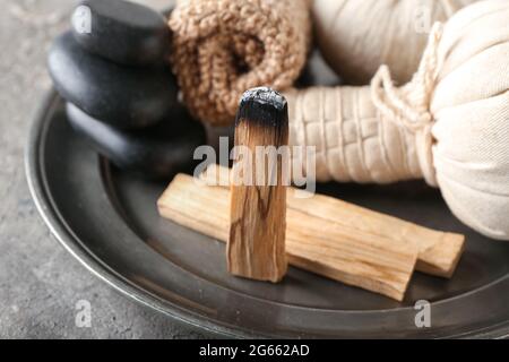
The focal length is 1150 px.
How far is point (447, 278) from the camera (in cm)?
42.4
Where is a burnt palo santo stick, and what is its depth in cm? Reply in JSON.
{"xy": [258, 190], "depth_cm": 39.5}
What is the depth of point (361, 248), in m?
0.421
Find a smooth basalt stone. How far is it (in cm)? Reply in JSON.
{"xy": [144, 143], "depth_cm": 45.7}
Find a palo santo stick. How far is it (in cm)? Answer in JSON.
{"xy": [372, 224], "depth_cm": 43.1}
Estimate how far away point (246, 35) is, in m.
0.449
